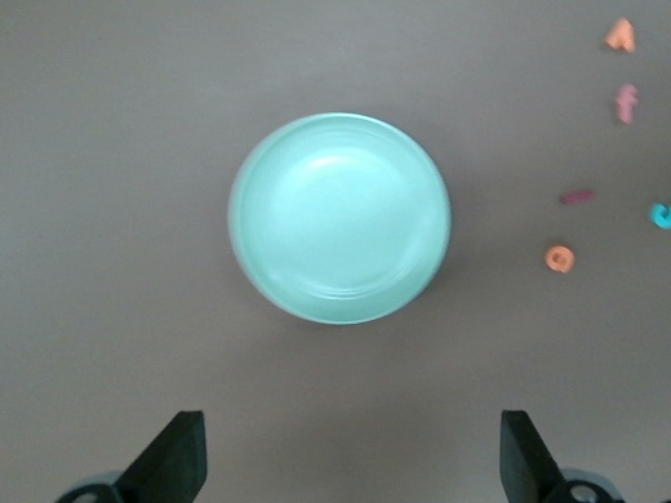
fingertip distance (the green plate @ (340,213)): 32.4 cm.
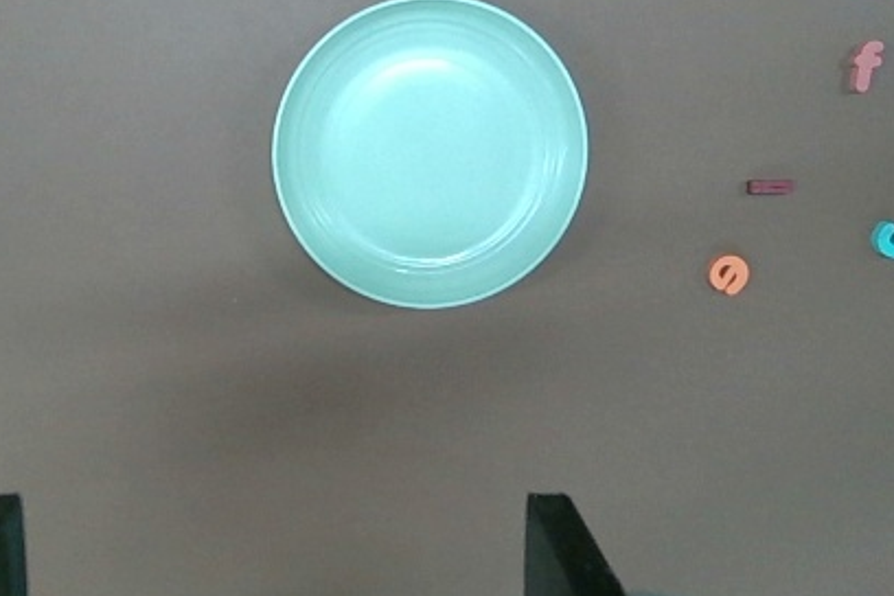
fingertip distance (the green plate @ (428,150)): 40.2 cm.
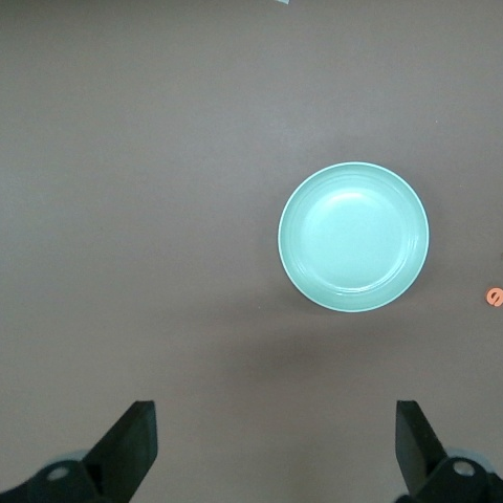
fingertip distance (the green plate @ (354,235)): 40.3 cm.
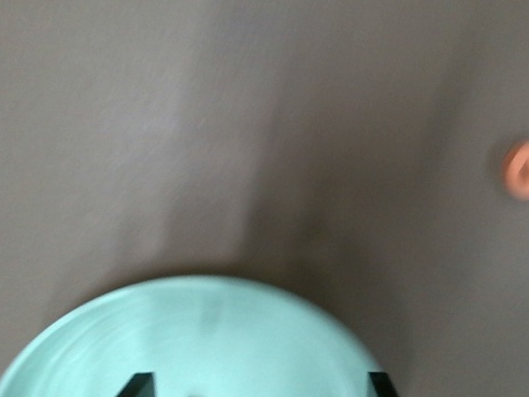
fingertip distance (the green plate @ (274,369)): 4.8 cm.
